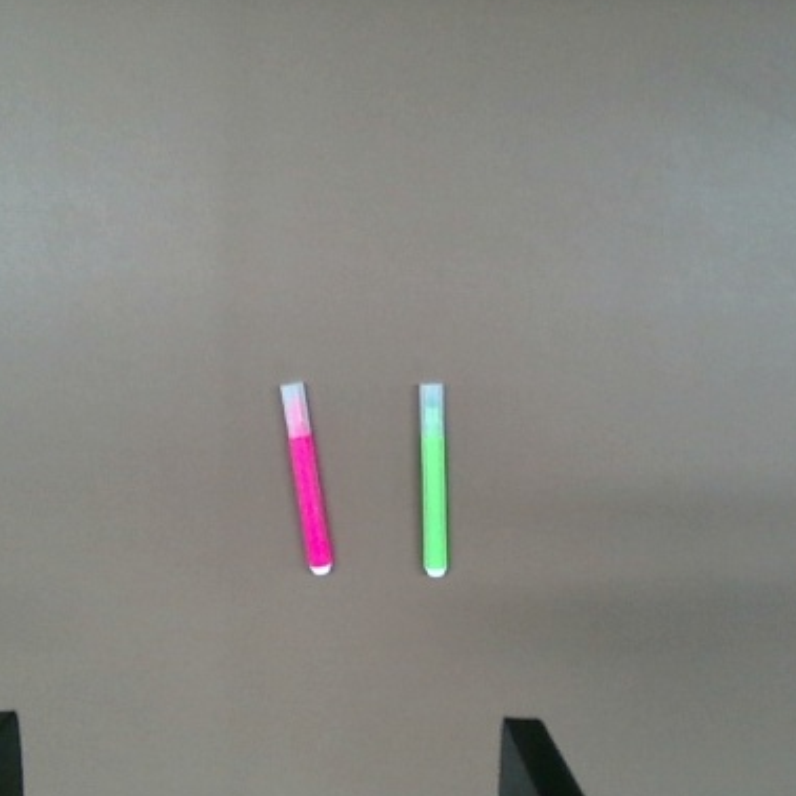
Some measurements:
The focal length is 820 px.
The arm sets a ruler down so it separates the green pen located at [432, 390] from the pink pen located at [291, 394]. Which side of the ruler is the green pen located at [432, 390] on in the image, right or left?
right
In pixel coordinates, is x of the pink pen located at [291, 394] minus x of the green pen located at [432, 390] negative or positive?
negative
